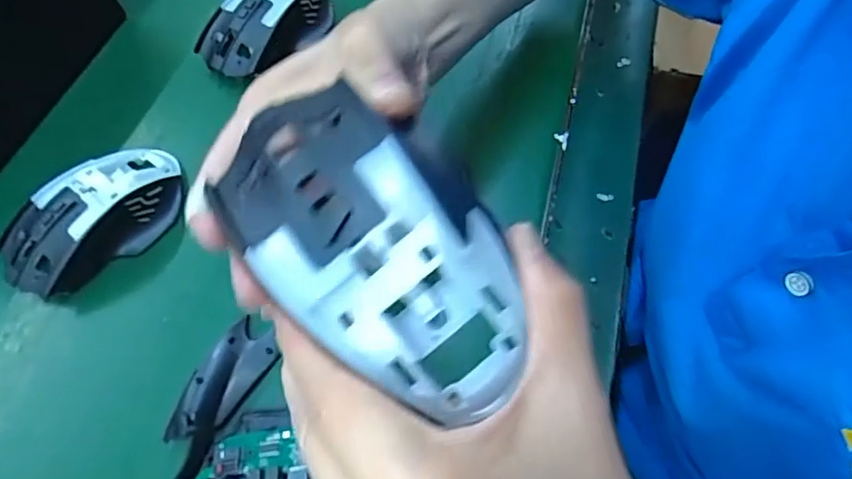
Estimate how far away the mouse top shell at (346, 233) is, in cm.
17.5
